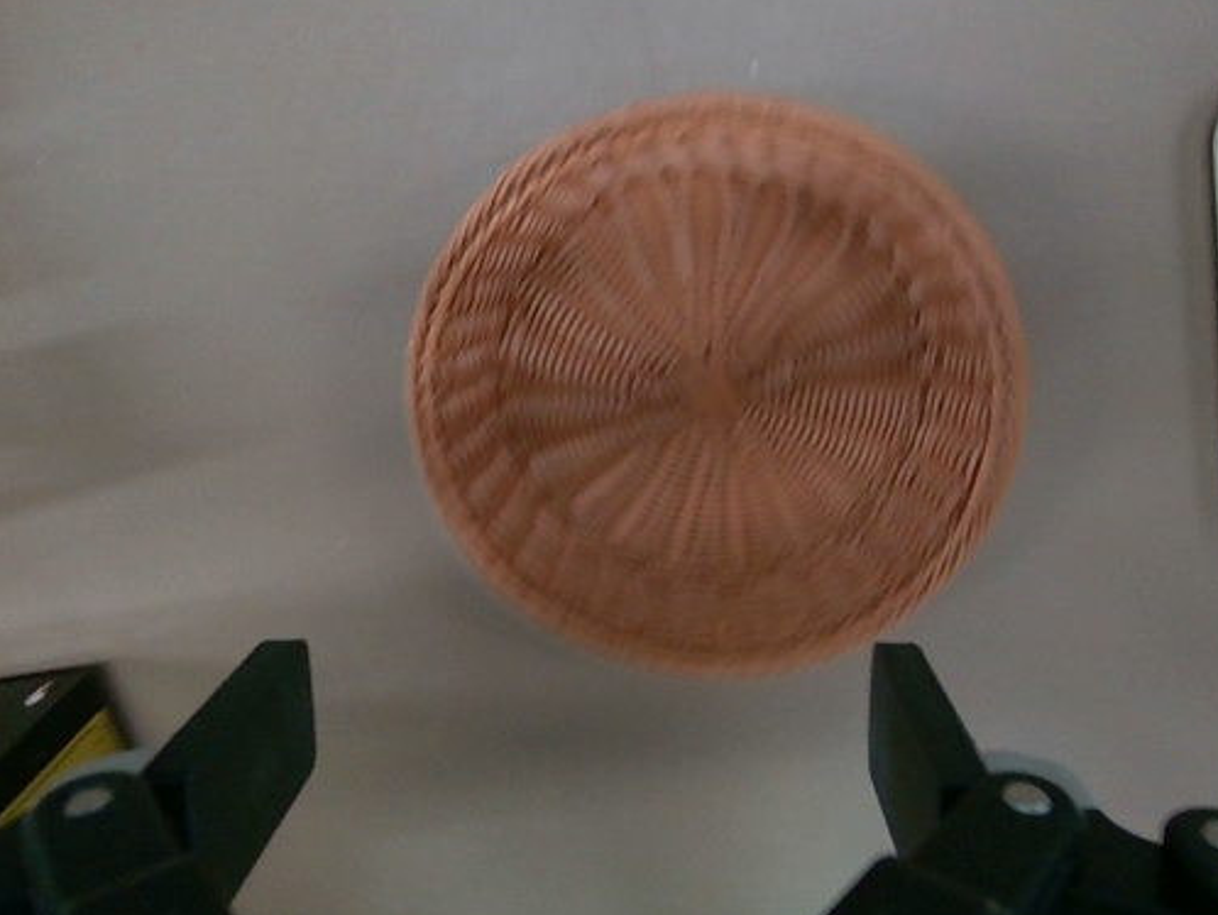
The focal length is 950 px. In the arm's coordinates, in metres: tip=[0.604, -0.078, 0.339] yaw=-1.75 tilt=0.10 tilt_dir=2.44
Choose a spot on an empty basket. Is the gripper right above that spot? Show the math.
Empty basket: pixel (720, 380)
Going straight down, the gripper lands at: (673, 293)
Offset right in the image ≈ 0.024 m
Offset up in the image ≈ -0.047 m
Image right, in the arm's axes = (cos(yaw), sin(yaw)) = (cos(-1.75), sin(-1.75)) = (-0.178, -0.984)
Image up, in the arm's axes = (-sin(yaw), cos(yaw)) = (0.984, -0.178)
Move = offset right × image right + offset up × image up = 0.024 × (-0.178, -0.984) + (-0.047) × (0.984, -0.178) = (-0.051, -0.015) m
New position = tip + move = (0.604, -0.078) + (-0.051, -0.015) = (0.553, -0.093) m
Distance to move = √((-0.051)² + (-0.015)²) = 0.053 m
Lined up (within 0.02 m)? 0.053 ≥ 0.02, so no
